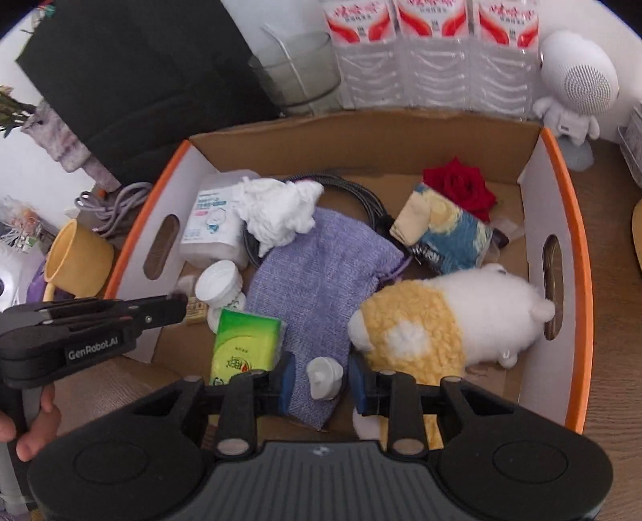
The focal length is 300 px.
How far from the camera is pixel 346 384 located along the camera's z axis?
197 millimetres

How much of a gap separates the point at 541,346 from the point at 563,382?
0.039 m

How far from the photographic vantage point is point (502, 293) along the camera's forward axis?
0.143 m

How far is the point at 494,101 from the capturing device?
0.202 m

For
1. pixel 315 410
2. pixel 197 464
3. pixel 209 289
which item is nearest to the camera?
pixel 197 464

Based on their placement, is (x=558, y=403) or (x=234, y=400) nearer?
(x=234, y=400)

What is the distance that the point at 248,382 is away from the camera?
0.287 ft

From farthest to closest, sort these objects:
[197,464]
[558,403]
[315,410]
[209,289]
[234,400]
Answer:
[209,289] > [315,410] > [558,403] > [234,400] > [197,464]

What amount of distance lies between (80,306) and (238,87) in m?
0.266

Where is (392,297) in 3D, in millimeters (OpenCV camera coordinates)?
(36, 4, 153)

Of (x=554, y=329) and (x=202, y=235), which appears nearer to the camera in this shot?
(x=554, y=329)

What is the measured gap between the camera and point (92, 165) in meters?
0.367

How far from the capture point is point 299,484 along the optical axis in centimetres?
4.6

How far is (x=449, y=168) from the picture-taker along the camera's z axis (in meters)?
0.197

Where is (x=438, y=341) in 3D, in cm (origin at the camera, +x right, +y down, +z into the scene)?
(5.7, 2.6, 13.8)

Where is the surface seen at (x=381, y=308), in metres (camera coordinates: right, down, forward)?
(0.030, 0.010, 0.152)

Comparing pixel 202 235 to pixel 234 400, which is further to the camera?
pixel 202 235

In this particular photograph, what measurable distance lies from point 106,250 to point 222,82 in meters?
0.273

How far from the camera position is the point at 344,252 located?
19.4 cm

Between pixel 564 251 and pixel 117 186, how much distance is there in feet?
2.035

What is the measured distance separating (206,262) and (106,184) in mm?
375

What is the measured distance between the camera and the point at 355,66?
0.705ft

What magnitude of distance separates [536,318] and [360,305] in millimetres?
102
